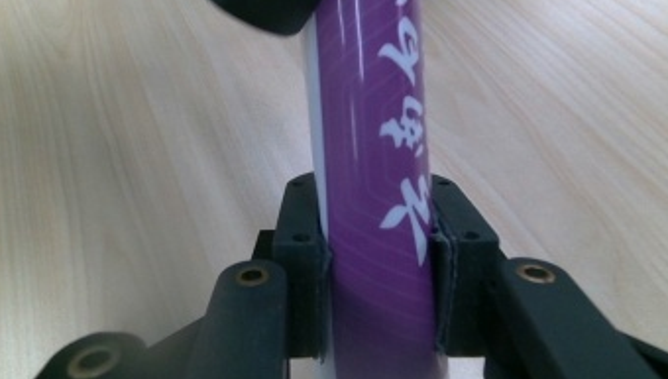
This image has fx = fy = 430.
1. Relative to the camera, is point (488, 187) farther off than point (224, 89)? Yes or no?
No
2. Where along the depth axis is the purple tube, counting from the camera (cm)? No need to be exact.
7cm
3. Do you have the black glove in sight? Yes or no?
No
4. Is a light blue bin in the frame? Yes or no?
No
